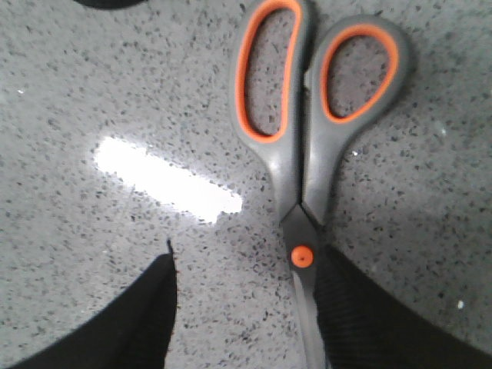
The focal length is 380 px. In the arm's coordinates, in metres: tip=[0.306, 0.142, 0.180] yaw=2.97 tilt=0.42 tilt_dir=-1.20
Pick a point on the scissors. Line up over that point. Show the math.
Scissors: at (317, 140)
Where the gripper would land: (280, 240)
Gap right in the image ≈ 0.019 m
Gap up in the image ≈ 0.047 m
Image right, in the arm's axes = (cos(yaw), sin(yaw)) = (cos(2.97), sin(2.97)) = (-0.985, 0.171)
Image up, in the arm's axes = (-sin(yaw), cos(yaw)) = (-0.171, -0.985)
Move = gap right * image right + gap up * image up = 0.019 * (-0.985, 0.171) + 0.047 * (-0.171, -0.985) = (-0.027, -0.043) m
New position = tip + move = (0.306, 0.142) + (-0.027, -0.043) = (0.279, 0.099) m
Distance to move = sqrt((-0.027)^2 + (-0.043)^2) = 0.051 m
Lined up to begin with (within 0.02 m)? 0.051 >= 0.02, so no
